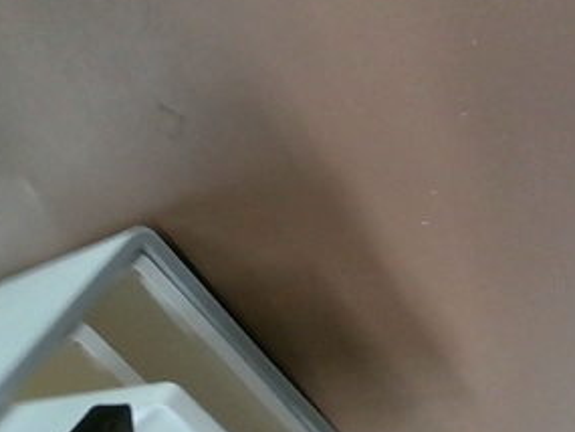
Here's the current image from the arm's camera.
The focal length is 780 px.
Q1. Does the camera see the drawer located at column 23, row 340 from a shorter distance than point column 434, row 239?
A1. No.

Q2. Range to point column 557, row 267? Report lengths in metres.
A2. Roughly 0.423 m.

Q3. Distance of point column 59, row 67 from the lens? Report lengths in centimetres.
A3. Roughly 53.0 cm.

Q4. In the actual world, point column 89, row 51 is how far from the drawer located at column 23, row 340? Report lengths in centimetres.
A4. Roughly 18.6 cm.

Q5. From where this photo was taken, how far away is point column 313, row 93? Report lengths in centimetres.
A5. Roughly 43.3 cm.

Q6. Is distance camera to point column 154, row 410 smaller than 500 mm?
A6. Yes.

